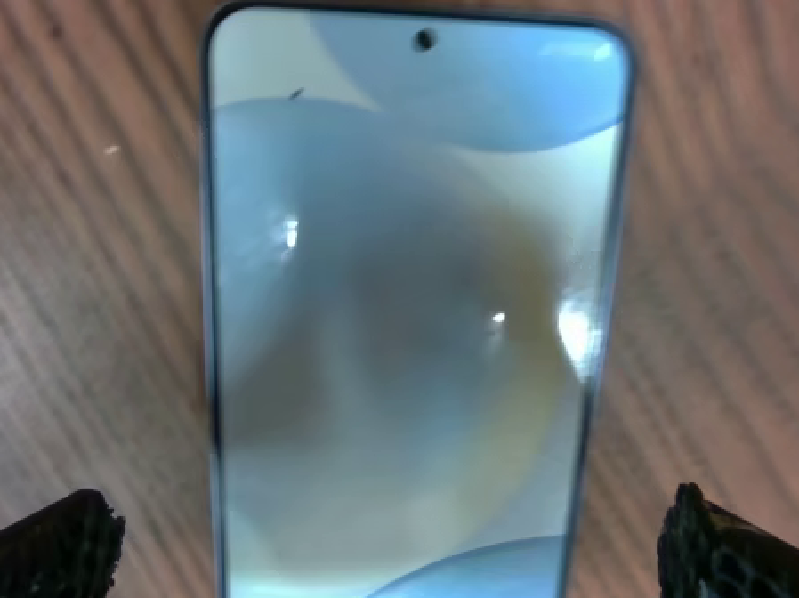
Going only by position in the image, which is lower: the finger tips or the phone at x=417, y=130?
the finger tips
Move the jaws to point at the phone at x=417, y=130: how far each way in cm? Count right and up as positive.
0.4, 5.7
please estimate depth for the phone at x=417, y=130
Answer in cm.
10.1
